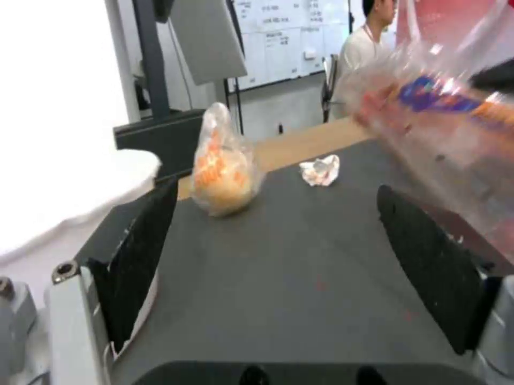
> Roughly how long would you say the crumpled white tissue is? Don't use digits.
fifty-seven millimetres
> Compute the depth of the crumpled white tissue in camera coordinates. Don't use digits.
three hundred eighty-one millimetres
